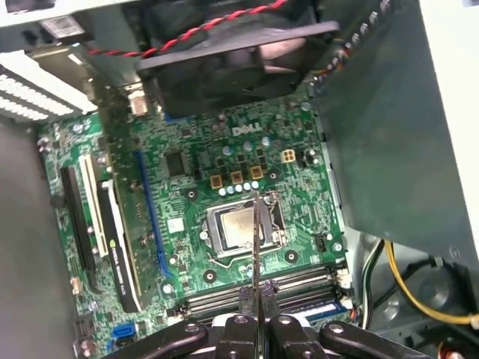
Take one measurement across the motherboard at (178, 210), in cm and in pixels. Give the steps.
True size: about 24.5 cm
Edge pixels: (59, 229), (331, 187)
Size in the image = sqrt((331 - 59)^2 + (229 - 187)^2) = 275 px
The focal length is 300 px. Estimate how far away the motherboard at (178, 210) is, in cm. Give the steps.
Distance from the camera = focal length * true size / size in the image = 300 * 24.5 / 275 = 26.7 cm
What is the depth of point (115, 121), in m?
0.215
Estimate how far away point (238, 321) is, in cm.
10.6
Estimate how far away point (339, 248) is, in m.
0.270
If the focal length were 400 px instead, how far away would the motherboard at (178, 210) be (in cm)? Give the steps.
Distance from the camera = focal length * true size / size in the image = 400 * 24.5 / 275 = 35.6 cm
